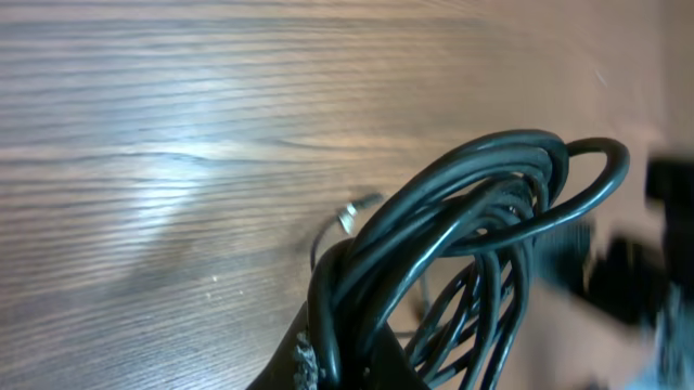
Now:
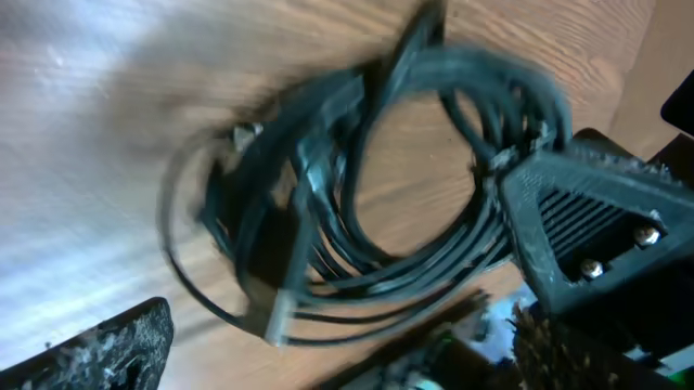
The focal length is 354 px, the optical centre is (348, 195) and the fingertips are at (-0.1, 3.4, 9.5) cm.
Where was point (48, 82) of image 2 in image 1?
[209, 294]
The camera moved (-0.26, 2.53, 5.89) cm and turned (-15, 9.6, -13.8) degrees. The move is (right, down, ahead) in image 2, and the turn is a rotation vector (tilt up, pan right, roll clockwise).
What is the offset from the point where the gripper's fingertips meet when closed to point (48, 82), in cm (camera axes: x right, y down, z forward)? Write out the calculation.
In image 1: (209, 294)
Lens distortion: small
Without the rotation = (209, 294) rotated by (15, -9.6, 13.8) degrees = (130, 159)
Disparity in x = 130 − 48 = 82 px
Pixels from centre = 130 − 348 = -218 px
Depth = (focal length × move right − pixels from centre × move ahead) ÷ disparity = (354 × (-0.26) − (-218) × 5.89) ÷ 82 = (-92.04 − (-1284.02)) ÷ 82 = 1191.98 ÷ 82 = 14.5 cm
Right of the camera ≈ -12.5 cm
Down from the camera ≈ -4.7 cm
Offset = (right, down, depth) − fingertips = (-12.5, -4.7, 14.5) − (-0.1, 3.4, 9.5) = (-12.4, -8.1, 5.0) cm
Between the fingers? no
